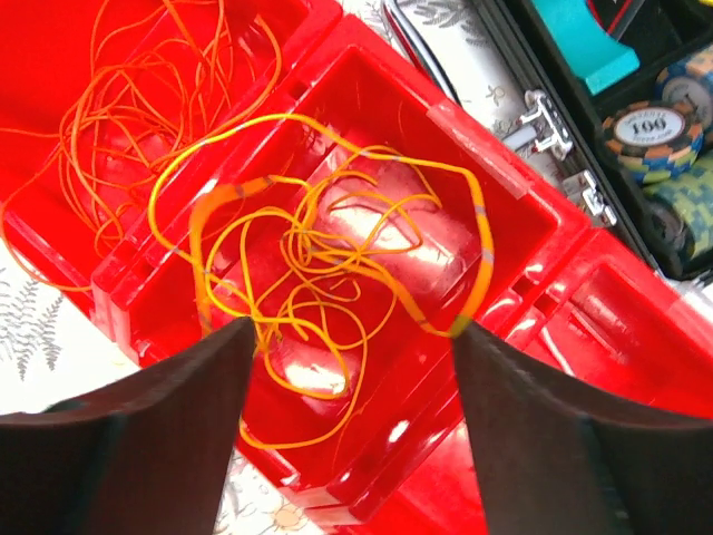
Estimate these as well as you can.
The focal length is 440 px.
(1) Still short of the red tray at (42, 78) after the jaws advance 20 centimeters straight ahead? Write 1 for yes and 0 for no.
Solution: 0
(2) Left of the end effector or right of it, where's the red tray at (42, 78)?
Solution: Left.
